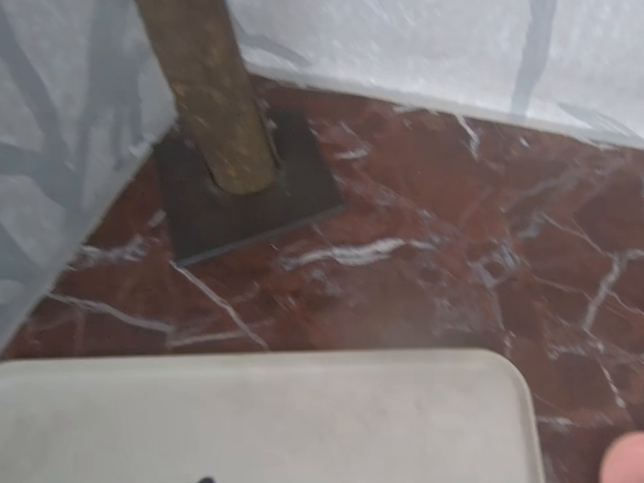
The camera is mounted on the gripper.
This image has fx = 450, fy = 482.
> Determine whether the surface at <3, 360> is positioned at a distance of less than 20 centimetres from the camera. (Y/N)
N
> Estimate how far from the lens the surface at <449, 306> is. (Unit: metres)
Roughly 0.342 metres
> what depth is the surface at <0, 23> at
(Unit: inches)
Roughly 16.4 inches
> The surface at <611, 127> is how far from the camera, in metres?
Roughly 0.439 metres
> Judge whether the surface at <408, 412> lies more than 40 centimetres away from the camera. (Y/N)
N
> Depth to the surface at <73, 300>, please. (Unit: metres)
Roughly 0.394 metres
